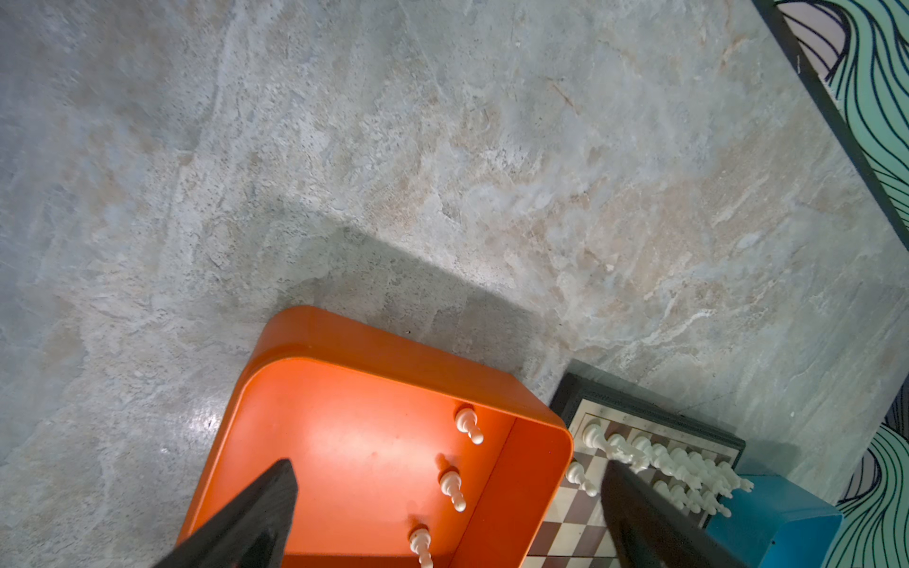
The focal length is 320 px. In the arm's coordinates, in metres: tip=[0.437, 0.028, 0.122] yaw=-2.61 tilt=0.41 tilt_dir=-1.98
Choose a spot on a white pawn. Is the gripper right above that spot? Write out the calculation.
White pawn: at (450, 482)
Where the gripper would land: (405, 387)
Gap right in the image ≈ 0.042 m
Gap up in the image ≈ -0.105 m
Image right, in the arm's axes = (cos(yaw), sin(yaw)) = (cos(-2.61), sin(-2.61)) = (-0.862, -0.507)
Image up, in the arm's axes = (-sin(yaw), cos(yaw)) = (0.507, -0.862)
Move = gap right · image right + gap up · image up = 0.042 · (-0.862, -0.507) + (-0.105) · (0.507, -0.862) = (-0.089, 0.069) m
New position = tip + move = (0.437, 0.028) + (-0.089, 0.069) = (0.348, 0.097) m
Distance to move = √((-0.089)² + 0.069²) = 0.113 m
Lined up (within 0.02 m)? 0.113 ≥ 0.02, so no
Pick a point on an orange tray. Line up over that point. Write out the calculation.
Orange tray: at (348, 399)
Where the gripper would land: (405, 387)
Gap right in the image ≈ -0.023 m
Gap up in the image ≈ -0.033 m
Image right, in the arm's axes = (cos(yaw), sin(yaw)) = (cos(-2.61), sin(-2.61)) = (-0.862, -0.507)
Image up, in the arm's axes = (-sin(yaw), cos(yaw)) = (0.507, -0.862)
Move = gap right · image right + gap up · image up = -0.023 · (-0.862, -0.507) + (-0.033) · (0.507, -0.862) = (0.003, 0.040) m
New position = tip + move = (0.437, 0.028) + (0.003, 0.040) = (0.440, 0.068) m
Distance to move = √(0.003² + 0.040²) = 0.040 m
Lined up to begin with (within 0.02 m)? 0.040 ≥ 0.02, so no
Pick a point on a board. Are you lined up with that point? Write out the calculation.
Board: at (573, 543)
Where the gripper would land: (405, 387)
Gap right in the image ≈ 0.159 m
Gap up in the image ≈ -0.198 m
Image right, in the arm's axes = (cos(yaw), sin(yaw)) = (cos(-2.61), sin(-2.61)) = (-0.862, -0.507)
Image up, in the arm's axes = (-sin(yaw), cos(yaw)) = (0.507, -0.862)
Move = gap right · image right + gap up · image up = 0.159 · (-0.862, -0.507) + (-0.198) · (0.507, -0.862) = (-0.237, 0.090) m
New position = tip + move = (0.437, 0.028) + (-0.237, 0.090) = (0.200, 0.118) m
Distance to move = √((-0.237)² + 0.090²) = 0.254 m
Lined up (within 0.02 m)? 0.254 ≥ 0.02, so no
